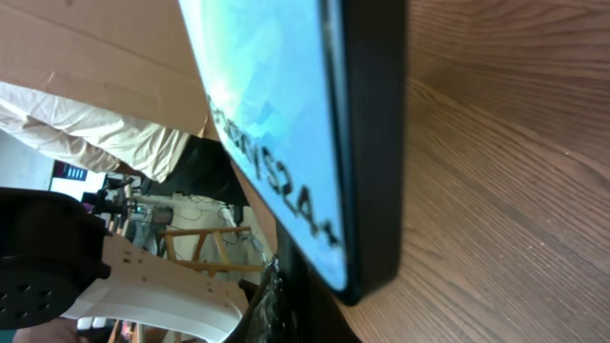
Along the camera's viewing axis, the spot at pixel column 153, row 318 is 12 inches out.
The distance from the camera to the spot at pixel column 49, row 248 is 9 inches.
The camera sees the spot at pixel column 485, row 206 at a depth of 13 inches.
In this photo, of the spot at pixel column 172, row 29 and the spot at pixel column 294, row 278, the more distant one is the spot at pixel column 172, row 29.
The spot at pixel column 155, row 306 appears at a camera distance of 12 inches.
